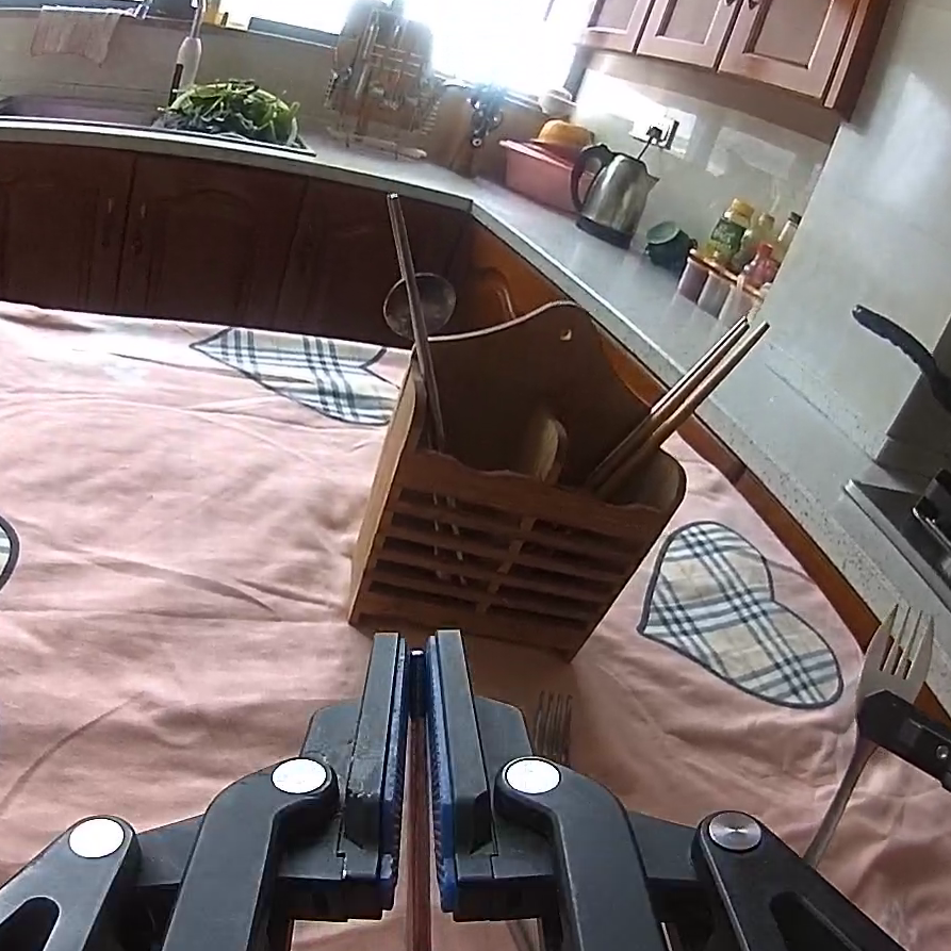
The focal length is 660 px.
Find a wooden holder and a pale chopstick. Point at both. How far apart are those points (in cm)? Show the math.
Wooden holder: pixel (473, 545), depth ≈ 32.7 cm
Pale chopstick: pixel (674, 421), depth ≈ 33.4 cm
Difference in the image plane ≈ 12.8 cm
Depth difference = 33.4 - 32.7 = 0.7 cm
Total distance = √(difference in the image plane² + depth difference²) = √(12.8² + 0.7²) = 12.8 cm
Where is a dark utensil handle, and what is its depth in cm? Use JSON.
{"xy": [869, 320], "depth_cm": 57.8}
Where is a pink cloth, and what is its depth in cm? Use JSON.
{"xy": [160, 646], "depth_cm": 29.8}
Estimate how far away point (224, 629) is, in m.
0.322
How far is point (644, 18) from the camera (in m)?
1.159
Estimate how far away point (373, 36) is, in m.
1.365
